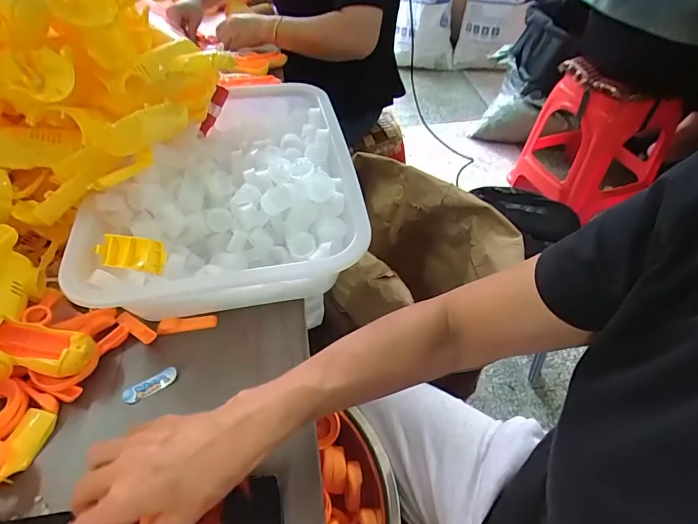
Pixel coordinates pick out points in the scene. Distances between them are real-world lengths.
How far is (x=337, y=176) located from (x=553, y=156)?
5.183ft

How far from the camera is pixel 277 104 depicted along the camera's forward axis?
24.55 inches

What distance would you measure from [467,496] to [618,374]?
0.876 ft

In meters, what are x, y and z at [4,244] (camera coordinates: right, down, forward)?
(-0.330, -0.016, 0.401)

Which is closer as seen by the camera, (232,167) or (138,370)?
(138,370)

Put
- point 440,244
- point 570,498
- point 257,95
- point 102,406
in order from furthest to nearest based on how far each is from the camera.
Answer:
1. point 440,244
2. point 257,95
3. point 102,406
4. point 570,498

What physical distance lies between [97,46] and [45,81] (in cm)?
6.6

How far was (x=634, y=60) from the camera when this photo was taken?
4.061 feet

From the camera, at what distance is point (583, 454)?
248 millimetres

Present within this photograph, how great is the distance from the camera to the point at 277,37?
82.4 centimetres

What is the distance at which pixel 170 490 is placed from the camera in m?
0.27

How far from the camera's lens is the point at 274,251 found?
1.524 feet

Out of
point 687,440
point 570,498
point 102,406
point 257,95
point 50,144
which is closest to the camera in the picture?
point 687,440

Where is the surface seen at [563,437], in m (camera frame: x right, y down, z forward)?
(0.142, 0.116, 0.277)

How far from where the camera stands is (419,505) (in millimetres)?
485

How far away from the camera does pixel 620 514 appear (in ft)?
0.70

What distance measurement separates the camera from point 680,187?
0.722ft

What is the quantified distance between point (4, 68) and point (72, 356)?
0.970 feet

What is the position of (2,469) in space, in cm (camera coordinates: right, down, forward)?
(-28.6, 17.1, 34.6)

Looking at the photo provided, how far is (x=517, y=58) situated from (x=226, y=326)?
182.8 cm

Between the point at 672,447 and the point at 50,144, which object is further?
the point at 50,144

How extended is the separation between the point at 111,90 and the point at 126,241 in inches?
6.56

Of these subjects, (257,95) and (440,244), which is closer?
(257,95)
